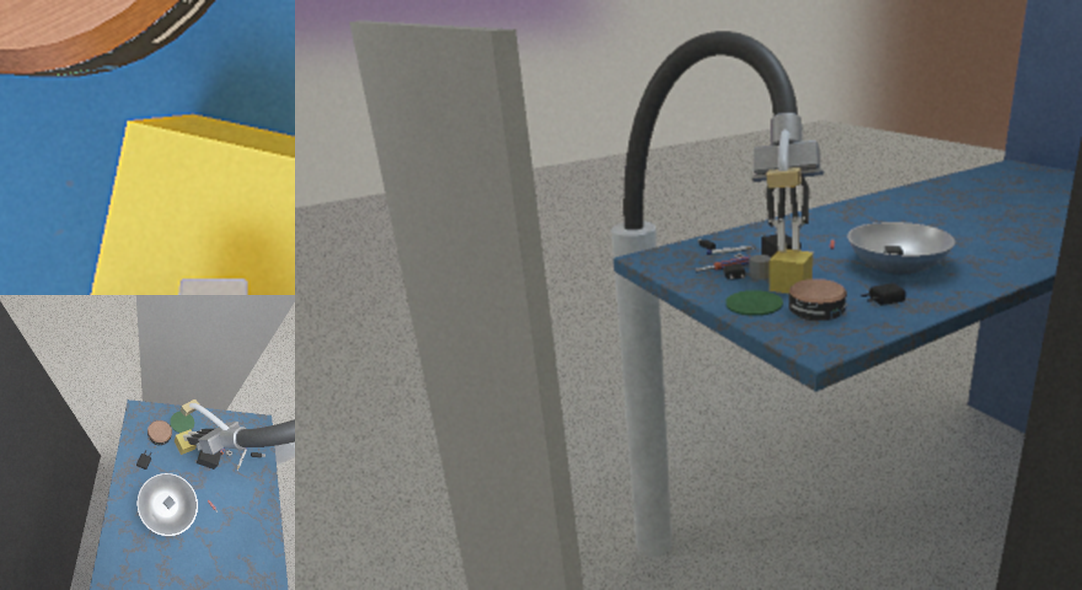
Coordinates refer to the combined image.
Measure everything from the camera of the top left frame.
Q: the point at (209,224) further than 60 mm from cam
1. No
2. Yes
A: 2
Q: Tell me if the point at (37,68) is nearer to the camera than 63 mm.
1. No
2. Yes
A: 1
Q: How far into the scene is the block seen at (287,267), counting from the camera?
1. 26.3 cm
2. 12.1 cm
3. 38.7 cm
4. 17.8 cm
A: 2
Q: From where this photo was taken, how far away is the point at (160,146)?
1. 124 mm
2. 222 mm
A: 1
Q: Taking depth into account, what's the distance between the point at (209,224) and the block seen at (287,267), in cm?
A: 1.3 cm.
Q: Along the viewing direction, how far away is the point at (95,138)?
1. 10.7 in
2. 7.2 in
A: 2
